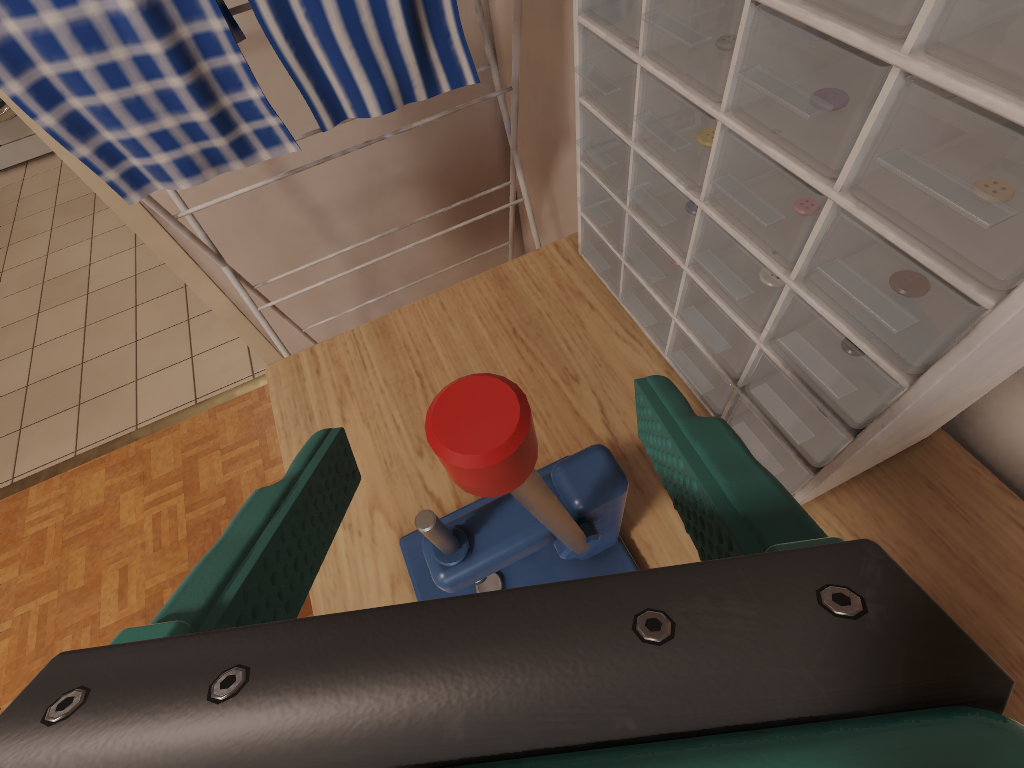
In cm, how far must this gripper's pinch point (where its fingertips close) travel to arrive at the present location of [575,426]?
37.8

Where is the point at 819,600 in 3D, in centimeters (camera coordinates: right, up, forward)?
(3.4, -2.4, 5.4)

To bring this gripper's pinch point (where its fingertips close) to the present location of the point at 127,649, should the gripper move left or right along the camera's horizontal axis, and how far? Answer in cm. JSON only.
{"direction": "left", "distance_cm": 4.6}

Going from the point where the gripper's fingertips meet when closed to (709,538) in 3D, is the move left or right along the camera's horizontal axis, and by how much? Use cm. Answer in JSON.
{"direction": "right", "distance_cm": 4.5}

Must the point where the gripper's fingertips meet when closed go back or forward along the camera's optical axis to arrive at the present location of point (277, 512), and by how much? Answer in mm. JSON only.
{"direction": "back", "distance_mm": 39}

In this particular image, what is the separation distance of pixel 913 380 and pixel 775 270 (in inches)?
4.17

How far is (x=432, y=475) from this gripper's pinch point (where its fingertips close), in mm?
379

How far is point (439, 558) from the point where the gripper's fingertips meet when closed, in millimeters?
182

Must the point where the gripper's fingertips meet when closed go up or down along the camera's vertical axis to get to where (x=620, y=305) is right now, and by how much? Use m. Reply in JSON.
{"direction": "up", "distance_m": 0.112}

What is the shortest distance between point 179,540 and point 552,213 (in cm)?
136.1

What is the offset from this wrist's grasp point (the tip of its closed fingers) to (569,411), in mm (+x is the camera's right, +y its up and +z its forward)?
(69, -16, 380)

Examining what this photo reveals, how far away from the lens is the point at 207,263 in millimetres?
1193

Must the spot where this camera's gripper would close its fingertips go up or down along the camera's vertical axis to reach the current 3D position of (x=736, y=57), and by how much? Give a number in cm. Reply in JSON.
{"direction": "up", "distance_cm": 20.9}

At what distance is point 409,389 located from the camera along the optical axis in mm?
576

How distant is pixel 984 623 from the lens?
0.38 m

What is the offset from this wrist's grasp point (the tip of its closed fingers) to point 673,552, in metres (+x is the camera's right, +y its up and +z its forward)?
(0.154, -0.139, 0.290)

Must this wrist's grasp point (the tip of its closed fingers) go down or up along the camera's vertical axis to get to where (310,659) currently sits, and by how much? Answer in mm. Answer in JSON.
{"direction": "down", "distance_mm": 19}

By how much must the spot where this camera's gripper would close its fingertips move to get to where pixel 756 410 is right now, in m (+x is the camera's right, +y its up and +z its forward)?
(0.221, -0.009, 0.274)

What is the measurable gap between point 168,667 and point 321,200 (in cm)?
130.6

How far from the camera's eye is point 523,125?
114.5 cm
